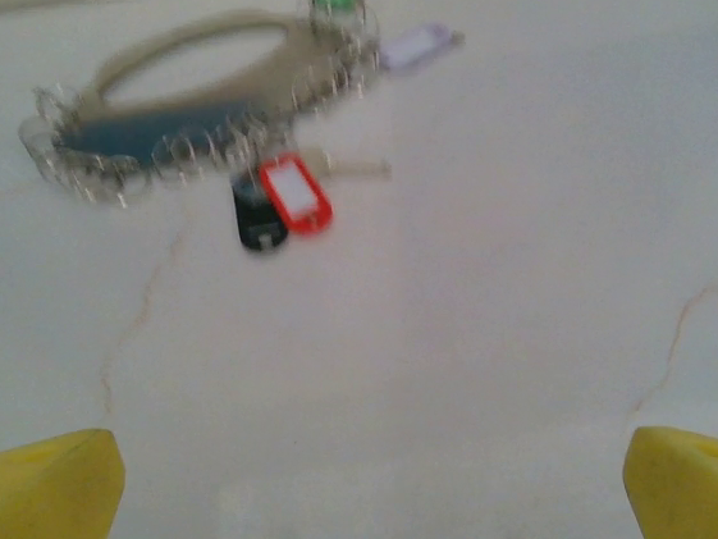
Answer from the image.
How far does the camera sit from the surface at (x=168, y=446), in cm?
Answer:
17.5
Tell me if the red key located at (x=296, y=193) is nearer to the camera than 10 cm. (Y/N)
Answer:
N
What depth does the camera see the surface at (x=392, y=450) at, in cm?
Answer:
16.7
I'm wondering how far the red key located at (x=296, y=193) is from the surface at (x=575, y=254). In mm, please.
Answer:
122
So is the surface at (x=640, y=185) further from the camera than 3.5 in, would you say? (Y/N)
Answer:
Y
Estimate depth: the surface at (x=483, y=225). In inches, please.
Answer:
8.4
